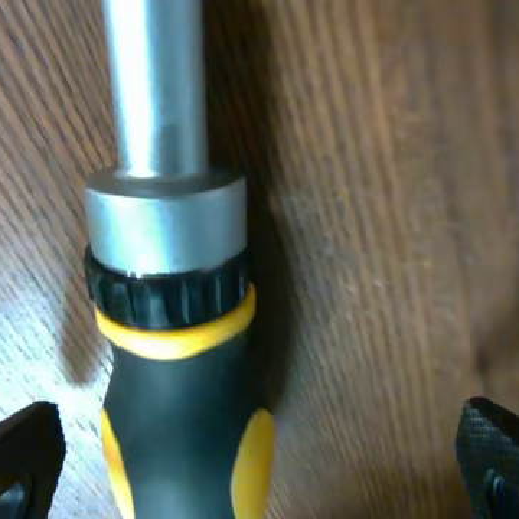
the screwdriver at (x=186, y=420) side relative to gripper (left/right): Left
